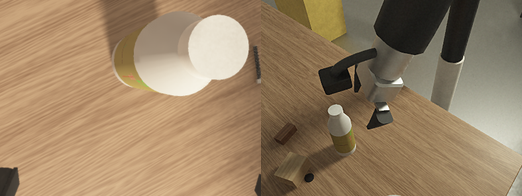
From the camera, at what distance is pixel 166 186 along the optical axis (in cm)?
31.0

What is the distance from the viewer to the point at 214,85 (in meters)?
0.313

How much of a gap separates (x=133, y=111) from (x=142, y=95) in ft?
0.058

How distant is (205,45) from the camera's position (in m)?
0.143

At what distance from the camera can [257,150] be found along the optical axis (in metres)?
0.329

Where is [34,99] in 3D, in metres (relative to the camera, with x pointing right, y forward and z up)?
(-0.088, 0.275, -0.002)

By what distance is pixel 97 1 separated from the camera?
0.281 m

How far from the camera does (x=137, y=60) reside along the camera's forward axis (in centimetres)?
19.1

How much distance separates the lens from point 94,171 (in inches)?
11.53

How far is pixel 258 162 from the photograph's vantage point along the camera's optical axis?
330 mm

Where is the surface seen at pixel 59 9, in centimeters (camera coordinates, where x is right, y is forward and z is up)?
(-6.5, 27.4, 8.1)

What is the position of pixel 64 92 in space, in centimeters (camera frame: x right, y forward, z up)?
(-6.2, 28.1, 0.5)

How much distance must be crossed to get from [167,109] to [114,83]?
5.8 centimetres

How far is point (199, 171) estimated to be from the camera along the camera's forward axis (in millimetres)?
317
